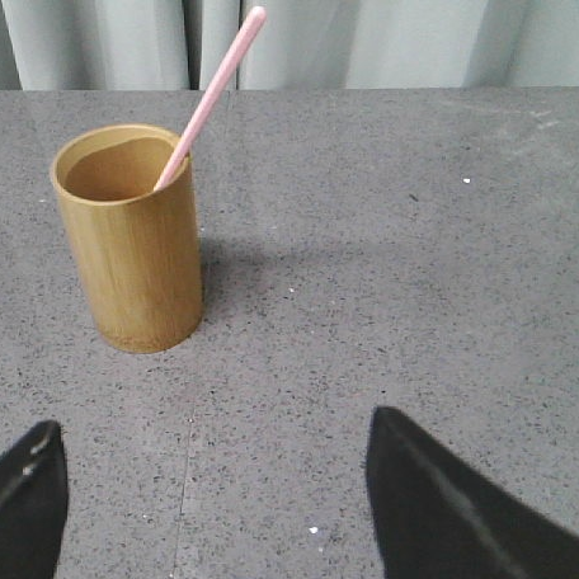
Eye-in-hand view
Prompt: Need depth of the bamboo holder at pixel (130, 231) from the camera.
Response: About 13.6 inches.

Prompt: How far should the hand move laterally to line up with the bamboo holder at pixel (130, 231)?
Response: 2.0 inches to the left.

